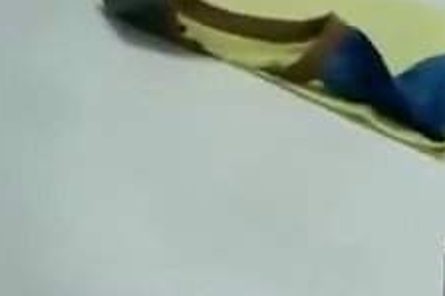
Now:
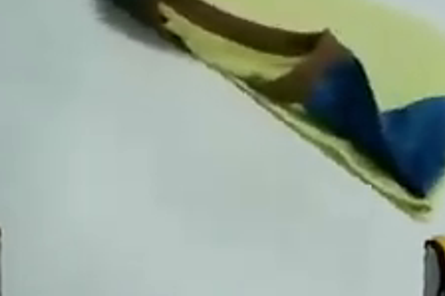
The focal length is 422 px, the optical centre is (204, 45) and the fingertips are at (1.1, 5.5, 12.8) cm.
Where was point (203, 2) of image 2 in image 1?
[215, 8]
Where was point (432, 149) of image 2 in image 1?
[444, 99]
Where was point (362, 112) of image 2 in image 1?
[377, 78]
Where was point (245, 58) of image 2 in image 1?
[262, 50]
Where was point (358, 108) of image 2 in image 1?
[372, 75]
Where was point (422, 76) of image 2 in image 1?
[422, 40]
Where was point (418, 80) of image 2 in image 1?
[419, 43]
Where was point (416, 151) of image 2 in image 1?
[430, 103]
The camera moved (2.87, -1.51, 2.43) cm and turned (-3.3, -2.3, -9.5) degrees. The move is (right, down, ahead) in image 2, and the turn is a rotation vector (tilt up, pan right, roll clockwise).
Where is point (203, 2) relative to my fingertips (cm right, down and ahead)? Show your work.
Same point in image 1: (215, 8)
Lens distortion: small
With the camera's turn undone = (215, 8) rotated by (3.3, 2.3, 9.5) degrees = (240, -13)
Disparity in x = 240 − 203 = 37 px
Pixels from centre = 240 − 204 = 36 px
Depth = (focal length × move right − pixels from centre × move ahead) / disparity = (422 × 2.87 − 36 × 2.43) / 37 = (1211.14 − 87.48) / 37 = 1123.66 / 37 = 30.4 cm
Right of the camera = (x − centre x) × depth / focal length = (203 − 204) × 30.4 / 422 = -0.1 cm
Down from the camera = (y − centre y) × depth / focal length = (2 − 45) × 30.4 / 422 = -3.1 cm
Offset = (right, down, depth) − fingertips = (-0.1, -3.1, 30.4) − (1.1, 5.5, 12.8) = (-1.2, -8.6, 17.6) cm
If I closed now, would that point be between the fingertips? no
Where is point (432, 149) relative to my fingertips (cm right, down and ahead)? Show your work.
Same point in image 1: (444, 99)
Lens distortion: noticeable, but triangulation still works here
With the camera's turn undone = (444, 99) rotated by (3.3, 2.3, 9.5) degrees = (454, 116)
Disparity in y = 116 − 149 = -33 px
Pixels from centre = 116 − 45 = 71 px
Depth = (focal length × move down − pixels from centre × move ahead) / disparity = (422 × (-1.51) − 71 × 2.43) / (-33) = (-637.22 − 172.53) / (-33) = -809.75 / (-33) = 24.5 cm
Right of the camera ≈ 15.2 cm
Down from the camera ≈ 7.0 cm
Offset = (right, down, depth) − fingertips = (15.2, 7.0, 24.5) − (1.1, 5.5, 12.8) = (14.1, 1.5, 11.7) cm
If I closed now, would that point be between the fingertips? no
